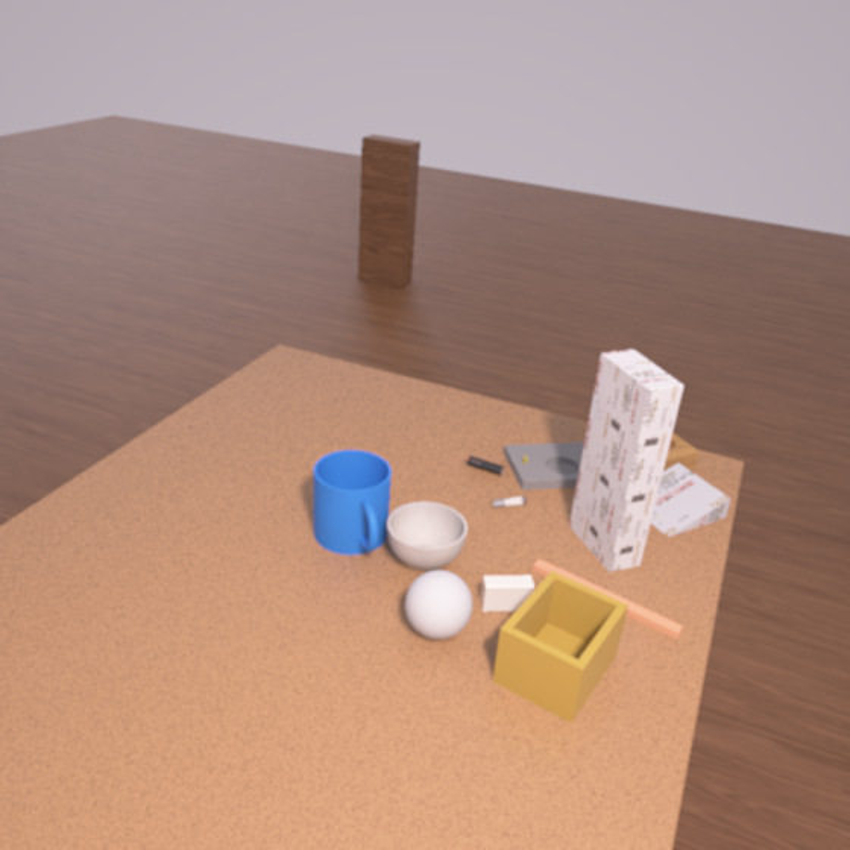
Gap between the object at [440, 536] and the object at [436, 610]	0.037 metres
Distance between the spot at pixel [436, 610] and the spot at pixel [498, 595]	0.094 metres
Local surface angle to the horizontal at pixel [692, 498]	16°
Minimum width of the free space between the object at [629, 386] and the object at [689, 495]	0.059 metres
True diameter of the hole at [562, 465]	0.045 metres
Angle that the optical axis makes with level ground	29°
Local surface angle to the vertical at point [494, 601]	0°
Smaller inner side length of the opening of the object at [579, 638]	0.065 metres
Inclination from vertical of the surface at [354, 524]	0°
